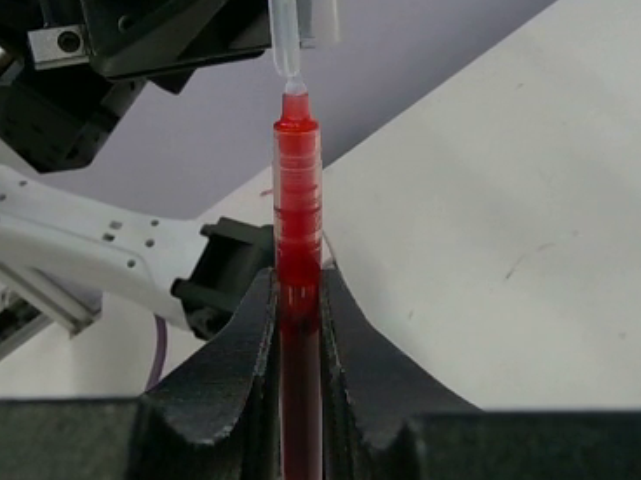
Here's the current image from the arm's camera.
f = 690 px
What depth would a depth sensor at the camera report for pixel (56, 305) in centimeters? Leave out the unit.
76.7
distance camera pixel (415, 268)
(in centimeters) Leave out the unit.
56.5
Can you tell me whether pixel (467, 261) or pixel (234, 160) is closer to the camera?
pixel (467, 261)
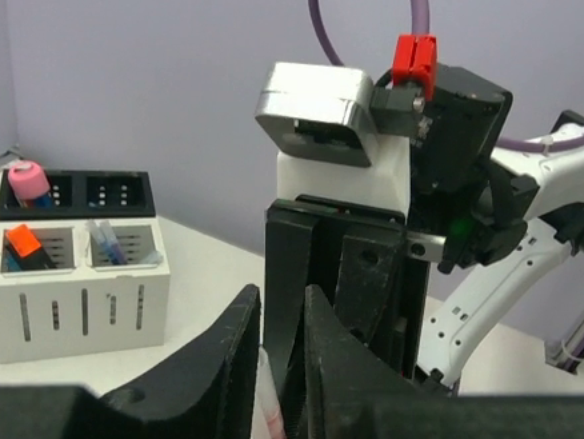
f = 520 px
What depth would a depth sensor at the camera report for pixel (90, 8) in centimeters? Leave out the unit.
81.8
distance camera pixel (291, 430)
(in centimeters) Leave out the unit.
20.2
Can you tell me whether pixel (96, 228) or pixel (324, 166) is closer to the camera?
pixel (324, 166)
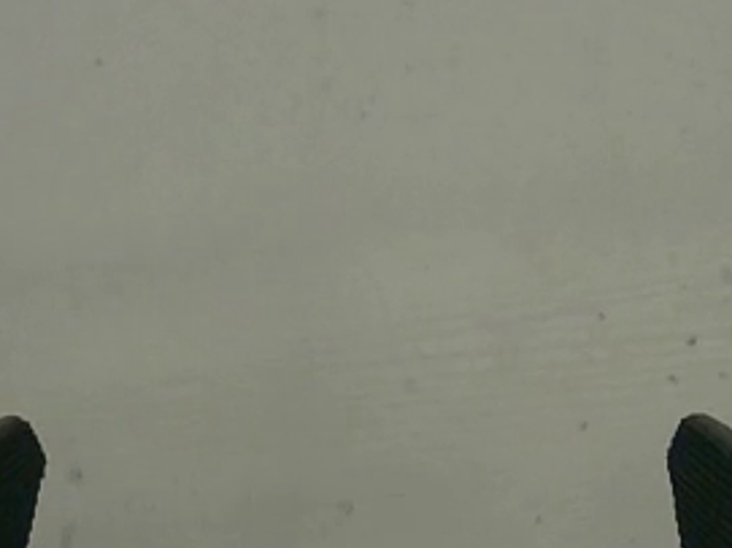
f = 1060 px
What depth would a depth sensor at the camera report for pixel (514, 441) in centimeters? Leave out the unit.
36.1
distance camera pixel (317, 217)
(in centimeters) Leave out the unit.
38.5
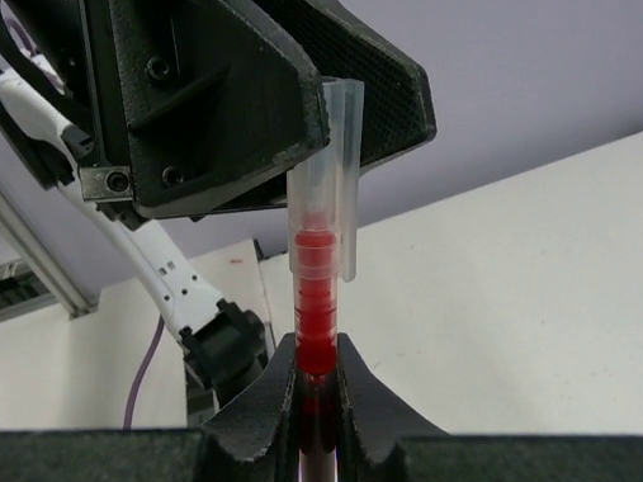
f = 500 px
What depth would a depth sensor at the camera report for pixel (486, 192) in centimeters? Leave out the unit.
80.9
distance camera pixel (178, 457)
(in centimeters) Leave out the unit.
3.3
